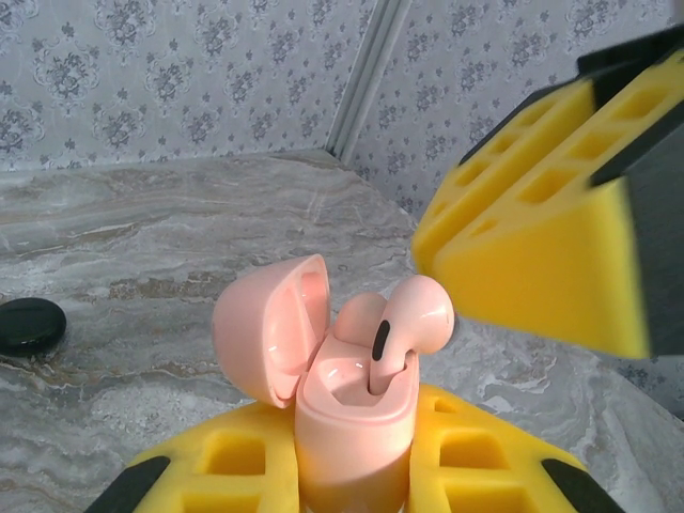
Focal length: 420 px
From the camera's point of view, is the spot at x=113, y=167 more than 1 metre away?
nope

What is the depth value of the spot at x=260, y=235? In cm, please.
About 52.3 centimetres from the camera.

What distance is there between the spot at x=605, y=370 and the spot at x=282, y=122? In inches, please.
They're about 24.8 inches apart.

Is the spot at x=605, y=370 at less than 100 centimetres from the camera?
yep

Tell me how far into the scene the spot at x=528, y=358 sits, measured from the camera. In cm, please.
52.0 centimetres or so.

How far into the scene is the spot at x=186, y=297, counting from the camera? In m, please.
Around 0.402 metres.

